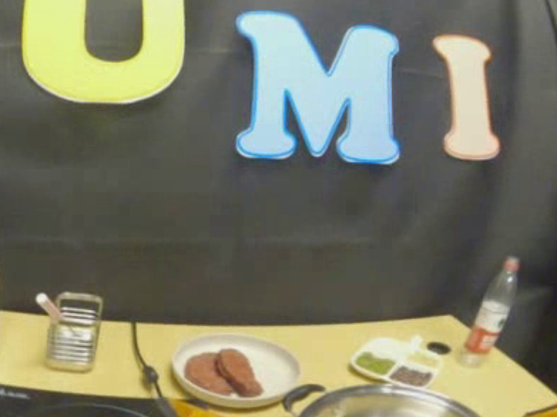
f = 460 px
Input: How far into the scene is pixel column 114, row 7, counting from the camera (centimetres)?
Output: 75.0 cm
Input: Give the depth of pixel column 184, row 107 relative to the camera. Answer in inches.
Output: 32.5 in
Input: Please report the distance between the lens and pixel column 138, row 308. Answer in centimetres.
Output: 86.2 cm
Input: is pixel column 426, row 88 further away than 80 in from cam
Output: no
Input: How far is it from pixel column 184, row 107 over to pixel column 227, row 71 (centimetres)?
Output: 11.8 cm
